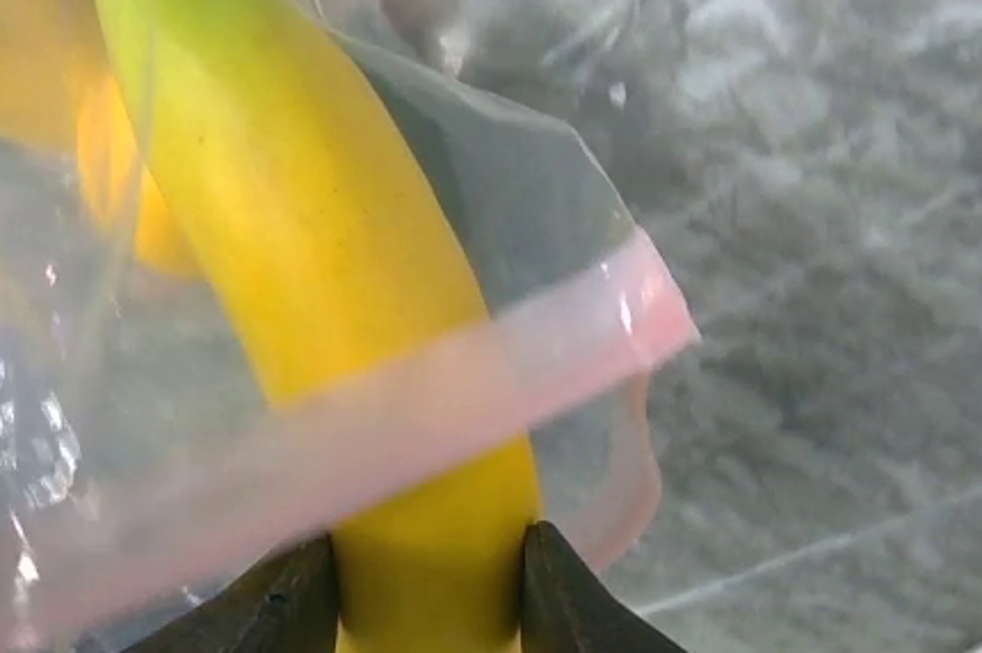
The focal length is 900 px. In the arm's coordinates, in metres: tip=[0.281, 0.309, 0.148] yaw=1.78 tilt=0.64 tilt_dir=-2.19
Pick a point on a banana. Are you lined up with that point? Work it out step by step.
Banana: at (314, 224)
Spot straight below the gripper: (428, 535)
Offset right in the image ≈ -0.004 m
Offset up in the image ≈ 0.054 m
Image right, in the arm's axes = (cos(yaw), sin(yaw)) = (cos(1.78), sin(1.78)) = (-0.208, 0.978)
Image up, in the arm's axes = (-sin(yaw), cos(yaw)) = (-0.978, -0.208)
Move = offset right * image right + offset up * image up = -0.004 * (-0.208, 0.978) + 0.054 * (-0.978, -0.208) = (-0.052, -0.015) m
New position = tip + move = (0.281, 0.309) + (-0.052, -0.015) = (0.229, 0.294) m
Length of the move = sqrt((-0.052)^2 + (-0.015)^2) = 0.054 m
Lined up (within 0.02 m)? 0.054 >= 0.02, so no
